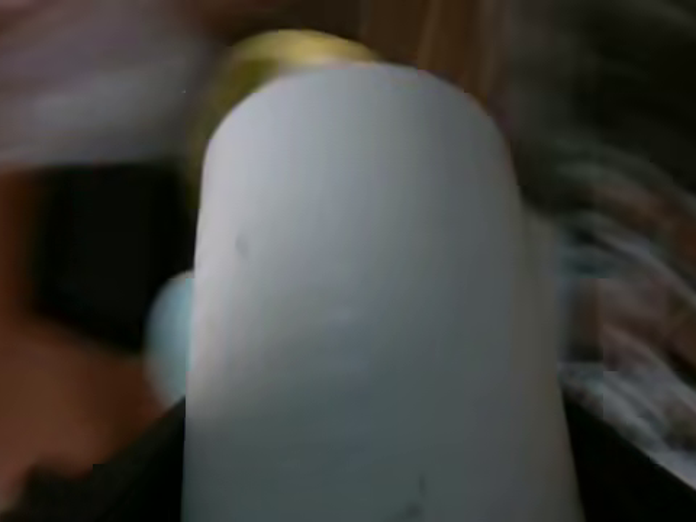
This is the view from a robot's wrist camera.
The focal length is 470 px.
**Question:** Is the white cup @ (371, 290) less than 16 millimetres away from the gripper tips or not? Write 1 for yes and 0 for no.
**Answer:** 0

